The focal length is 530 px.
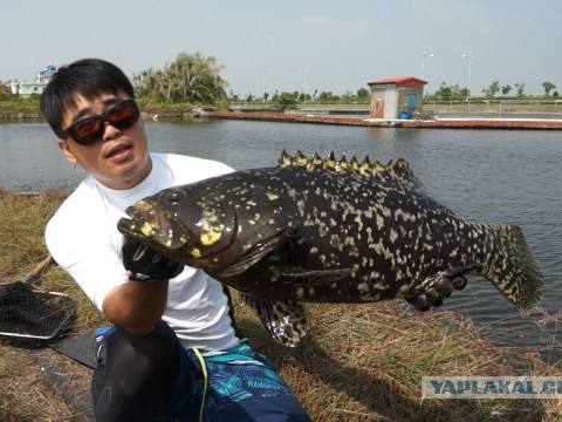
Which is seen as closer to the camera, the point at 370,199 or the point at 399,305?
the point at 370,199

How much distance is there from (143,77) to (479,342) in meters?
76.6

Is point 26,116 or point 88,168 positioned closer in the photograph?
point 88,168

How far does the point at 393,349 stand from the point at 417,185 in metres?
2.17

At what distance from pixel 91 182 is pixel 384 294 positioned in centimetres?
177

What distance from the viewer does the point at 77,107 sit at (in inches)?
107

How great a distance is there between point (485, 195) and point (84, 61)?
14.7m

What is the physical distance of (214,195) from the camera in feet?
7.80

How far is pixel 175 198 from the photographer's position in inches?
90.1

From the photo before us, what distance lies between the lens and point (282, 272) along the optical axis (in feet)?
7.73

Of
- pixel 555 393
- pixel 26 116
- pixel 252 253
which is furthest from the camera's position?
pixel 26 116

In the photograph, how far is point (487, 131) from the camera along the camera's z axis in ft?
121

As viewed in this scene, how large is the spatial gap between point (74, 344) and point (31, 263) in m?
2.50

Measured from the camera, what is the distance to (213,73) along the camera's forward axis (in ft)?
246

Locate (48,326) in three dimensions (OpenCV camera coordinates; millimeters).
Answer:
(-2305, 1145, 5119)

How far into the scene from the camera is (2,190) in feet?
38.2

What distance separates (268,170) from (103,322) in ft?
11.5

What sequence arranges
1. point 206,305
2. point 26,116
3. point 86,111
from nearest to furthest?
point 86,111 < point 206,305 < point 26,116

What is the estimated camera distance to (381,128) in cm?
4031

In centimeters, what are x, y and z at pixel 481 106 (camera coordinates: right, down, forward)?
(2346, -1229, 6383)

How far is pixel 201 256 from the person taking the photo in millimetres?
2229

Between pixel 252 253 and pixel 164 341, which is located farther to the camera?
pixel 164 341

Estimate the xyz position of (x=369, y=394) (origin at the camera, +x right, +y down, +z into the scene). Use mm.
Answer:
(718, 1497, 4386)
